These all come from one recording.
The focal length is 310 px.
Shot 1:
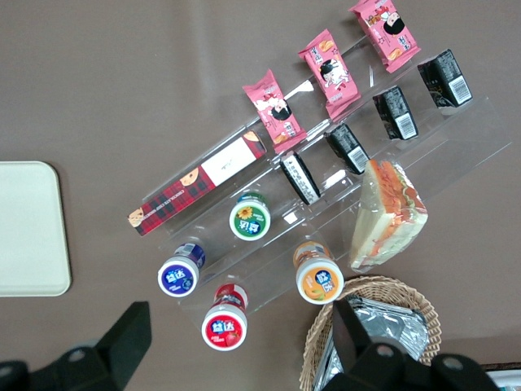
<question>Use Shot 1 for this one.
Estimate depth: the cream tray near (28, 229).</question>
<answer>The camera is 598 mm from the cream tray near (28, 229).</answer>
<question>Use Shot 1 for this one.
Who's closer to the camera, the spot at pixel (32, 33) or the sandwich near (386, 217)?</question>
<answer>The sandwich near (386, 217) is the nearer one.</answer>
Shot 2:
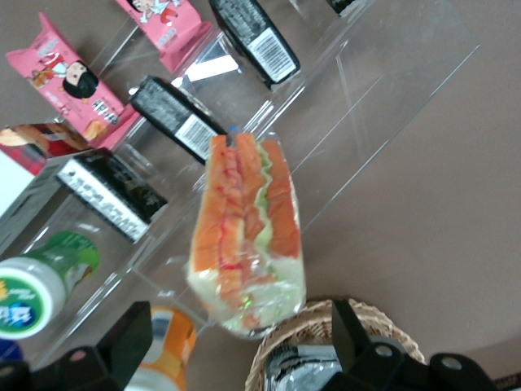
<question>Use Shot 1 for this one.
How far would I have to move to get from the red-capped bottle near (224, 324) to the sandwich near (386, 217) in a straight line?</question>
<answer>I get 227 mm.</answer>
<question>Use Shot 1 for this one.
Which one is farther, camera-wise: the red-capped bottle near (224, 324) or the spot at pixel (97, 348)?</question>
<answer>Farther: the red-capped bottle near (224, 324)</answer>
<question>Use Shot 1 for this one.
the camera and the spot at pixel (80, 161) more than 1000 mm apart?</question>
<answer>No</answer>
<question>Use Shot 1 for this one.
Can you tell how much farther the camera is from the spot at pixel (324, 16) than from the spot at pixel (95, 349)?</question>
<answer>About 429 mm further away.</answer>
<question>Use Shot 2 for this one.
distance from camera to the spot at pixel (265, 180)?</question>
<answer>Depth: 169 mm.</answer>
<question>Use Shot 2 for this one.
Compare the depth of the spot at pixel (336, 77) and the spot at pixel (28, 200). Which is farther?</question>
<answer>That's the spot at pixel (336, 77).</answer>
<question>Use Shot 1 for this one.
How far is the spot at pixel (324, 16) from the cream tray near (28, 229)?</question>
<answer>Somewhere around 671 mm.</answer>
